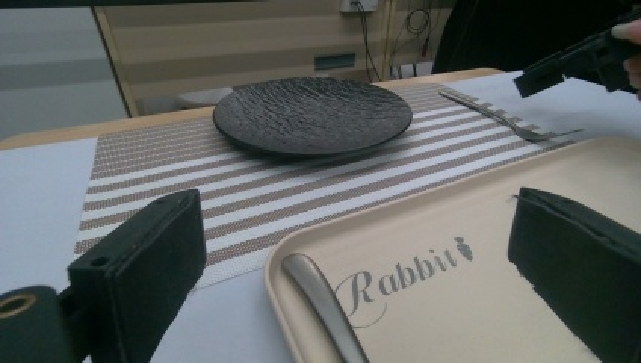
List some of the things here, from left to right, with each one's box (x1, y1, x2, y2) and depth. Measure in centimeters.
- striped placemat: [74, 85, 568, 287]; 24.9 cm
- black round plate: [213, 77, 413, 156]; 36.5 cm
- beige tray: [265, 139, 641, 363]; 19.1 cm
- silver metal utensil: [281, 253, 369, 363]; 18.6 cm
- silver fork: [440, 91, 584, 142]; 34.9 cm

